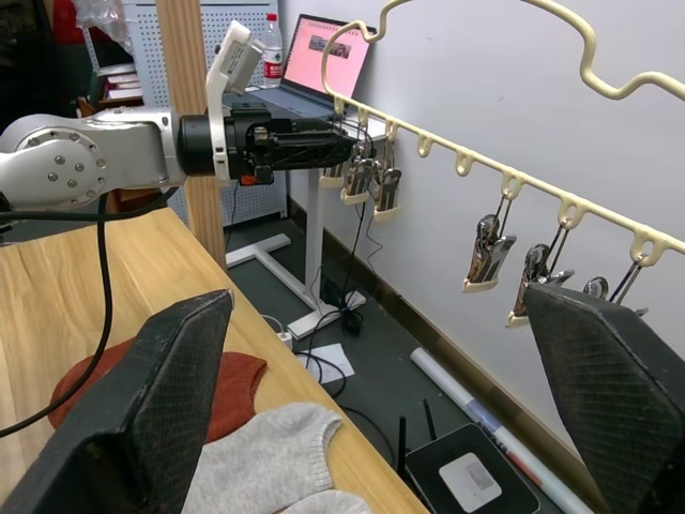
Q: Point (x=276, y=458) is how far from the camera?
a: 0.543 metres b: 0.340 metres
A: b
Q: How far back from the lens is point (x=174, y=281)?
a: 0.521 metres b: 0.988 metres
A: a
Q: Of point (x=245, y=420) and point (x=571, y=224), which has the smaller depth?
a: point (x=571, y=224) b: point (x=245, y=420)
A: a
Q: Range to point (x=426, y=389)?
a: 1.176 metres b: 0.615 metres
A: a
